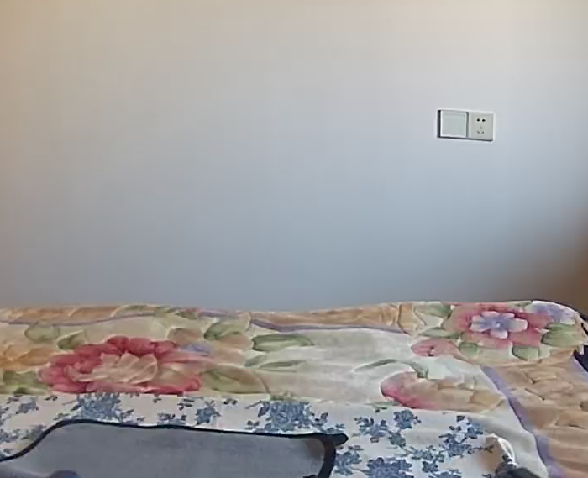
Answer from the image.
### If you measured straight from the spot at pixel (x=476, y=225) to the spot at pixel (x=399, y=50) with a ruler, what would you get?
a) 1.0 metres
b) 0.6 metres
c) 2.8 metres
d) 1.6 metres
b

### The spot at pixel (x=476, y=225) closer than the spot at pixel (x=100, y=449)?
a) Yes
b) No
b

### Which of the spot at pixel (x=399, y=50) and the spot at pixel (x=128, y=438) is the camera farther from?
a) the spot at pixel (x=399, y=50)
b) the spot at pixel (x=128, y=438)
a

